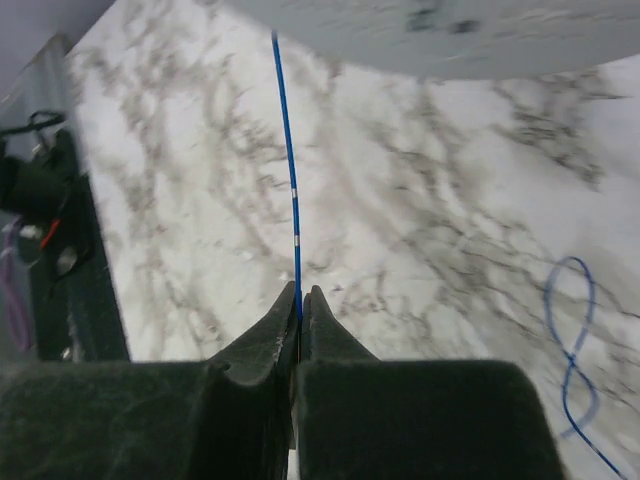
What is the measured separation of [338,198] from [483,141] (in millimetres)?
107

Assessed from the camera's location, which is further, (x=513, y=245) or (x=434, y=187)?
(x=434, y=187)

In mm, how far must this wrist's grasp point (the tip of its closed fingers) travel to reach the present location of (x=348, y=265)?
134

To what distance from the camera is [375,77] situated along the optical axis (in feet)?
1.005

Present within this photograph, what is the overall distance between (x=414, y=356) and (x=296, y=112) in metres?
0.218

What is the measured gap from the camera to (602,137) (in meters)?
0.225

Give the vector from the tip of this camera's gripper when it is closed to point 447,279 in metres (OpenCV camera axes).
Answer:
(0.084, 0.004, 0.098)

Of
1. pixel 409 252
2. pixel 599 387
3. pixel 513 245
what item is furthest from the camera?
pixel 409 252

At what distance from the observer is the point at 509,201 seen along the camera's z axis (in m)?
0.241

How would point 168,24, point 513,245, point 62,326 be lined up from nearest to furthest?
point 513,245 < point 62,326 < point 168,24

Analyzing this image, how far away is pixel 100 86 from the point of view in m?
0.494

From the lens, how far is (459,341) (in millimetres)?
236

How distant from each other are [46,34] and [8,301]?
397 millimetres

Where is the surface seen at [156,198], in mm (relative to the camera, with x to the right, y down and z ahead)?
(-168, -45, 394)

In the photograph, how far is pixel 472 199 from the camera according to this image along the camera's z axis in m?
0.251

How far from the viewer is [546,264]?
224mm

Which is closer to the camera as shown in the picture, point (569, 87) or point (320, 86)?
point (569, 87)

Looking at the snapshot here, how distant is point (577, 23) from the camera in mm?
138

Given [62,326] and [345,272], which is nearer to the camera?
[345,272]

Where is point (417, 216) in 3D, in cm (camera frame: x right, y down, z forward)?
(6.4, -1.8, 26.6)

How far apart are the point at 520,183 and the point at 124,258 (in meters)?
0.363

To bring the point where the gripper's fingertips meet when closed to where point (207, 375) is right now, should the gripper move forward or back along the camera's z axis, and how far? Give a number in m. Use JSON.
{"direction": "back", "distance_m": 0.112}

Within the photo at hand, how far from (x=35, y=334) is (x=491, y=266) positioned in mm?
476

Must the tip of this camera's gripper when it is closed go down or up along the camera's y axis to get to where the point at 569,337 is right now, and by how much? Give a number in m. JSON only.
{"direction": "down", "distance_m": 0.032}

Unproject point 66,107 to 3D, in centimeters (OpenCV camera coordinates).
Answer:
(-34.6, -18.2, 52.2)

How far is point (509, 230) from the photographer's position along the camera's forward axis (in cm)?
23.7

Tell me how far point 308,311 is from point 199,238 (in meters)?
0.264
